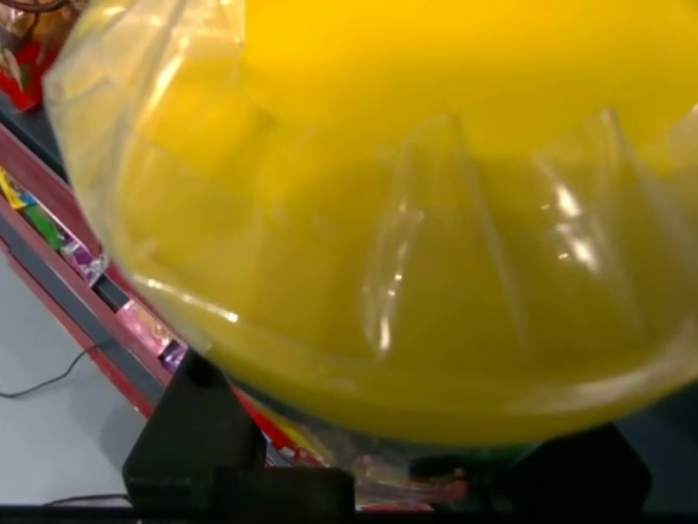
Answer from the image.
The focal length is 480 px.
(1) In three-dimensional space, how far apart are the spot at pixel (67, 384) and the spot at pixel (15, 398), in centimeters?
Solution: 12.6 centimeters
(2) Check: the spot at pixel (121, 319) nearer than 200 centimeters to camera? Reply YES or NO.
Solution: YES
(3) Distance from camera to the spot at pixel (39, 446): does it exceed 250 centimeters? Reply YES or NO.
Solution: NO
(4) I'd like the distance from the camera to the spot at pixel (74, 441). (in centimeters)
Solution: 109.4 centimeters
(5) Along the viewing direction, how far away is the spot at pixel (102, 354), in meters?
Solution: 1.106 meters
